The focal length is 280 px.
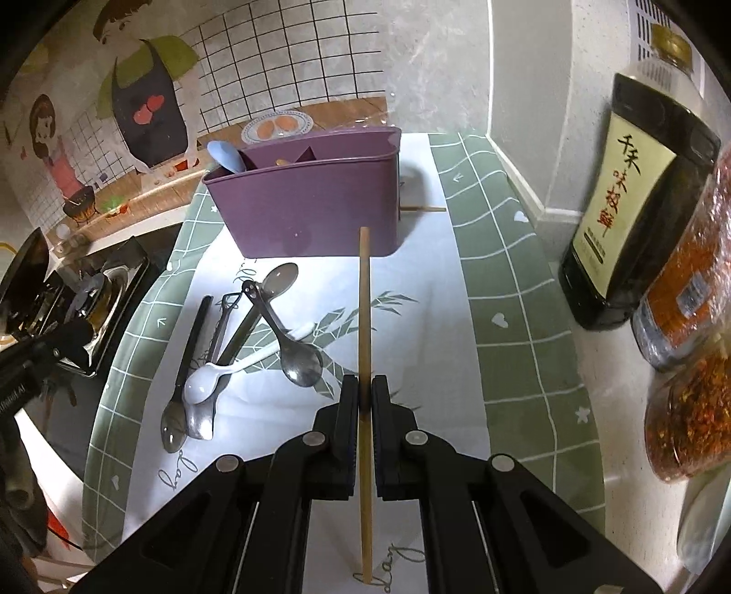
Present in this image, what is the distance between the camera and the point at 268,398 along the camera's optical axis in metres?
0.200

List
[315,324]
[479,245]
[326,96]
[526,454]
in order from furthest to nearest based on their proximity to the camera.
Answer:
1. [326,96]
2. [479,245]
3. [315,324]
4. [526,454]

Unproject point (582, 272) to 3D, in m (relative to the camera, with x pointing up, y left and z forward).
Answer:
(0.033, -0.188, 0.188)

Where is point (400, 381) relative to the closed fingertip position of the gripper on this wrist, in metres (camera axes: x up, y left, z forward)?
(-0.015, -0.025, 0.068)

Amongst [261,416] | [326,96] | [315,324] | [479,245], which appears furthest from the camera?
[326,96]

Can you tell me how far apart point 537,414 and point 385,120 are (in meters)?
0.390

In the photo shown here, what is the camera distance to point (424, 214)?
11.93 inches

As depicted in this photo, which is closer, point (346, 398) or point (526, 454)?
point (346, 398)

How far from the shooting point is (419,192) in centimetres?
32.4

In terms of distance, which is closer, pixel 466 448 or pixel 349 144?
pixel 466 448

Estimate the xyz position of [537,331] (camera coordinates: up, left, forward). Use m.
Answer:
(-0.018, -0.142, 0.200)

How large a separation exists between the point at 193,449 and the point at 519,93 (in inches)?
18.33

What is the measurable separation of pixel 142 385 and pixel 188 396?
0.253 ft

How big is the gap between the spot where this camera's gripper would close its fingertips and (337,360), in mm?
88

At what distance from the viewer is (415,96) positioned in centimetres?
29.5

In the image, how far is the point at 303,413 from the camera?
0.191m

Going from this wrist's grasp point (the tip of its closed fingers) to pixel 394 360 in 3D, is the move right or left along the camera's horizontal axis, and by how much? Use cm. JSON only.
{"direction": "right", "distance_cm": 2.2}

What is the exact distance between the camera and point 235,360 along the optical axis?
0.222 meters

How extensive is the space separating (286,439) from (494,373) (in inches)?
6.23

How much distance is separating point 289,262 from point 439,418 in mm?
210

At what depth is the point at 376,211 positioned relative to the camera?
231 mm

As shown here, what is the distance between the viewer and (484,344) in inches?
8.10

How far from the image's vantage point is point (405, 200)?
1.052 ft

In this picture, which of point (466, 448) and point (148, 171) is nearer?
point (466, 448)

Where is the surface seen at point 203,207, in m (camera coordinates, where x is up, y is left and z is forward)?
(0.154, 0.241, 0.350)

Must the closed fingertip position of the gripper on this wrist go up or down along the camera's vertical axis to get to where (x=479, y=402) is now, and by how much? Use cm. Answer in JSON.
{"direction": "down", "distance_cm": 2.8}

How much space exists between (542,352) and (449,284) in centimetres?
10.2
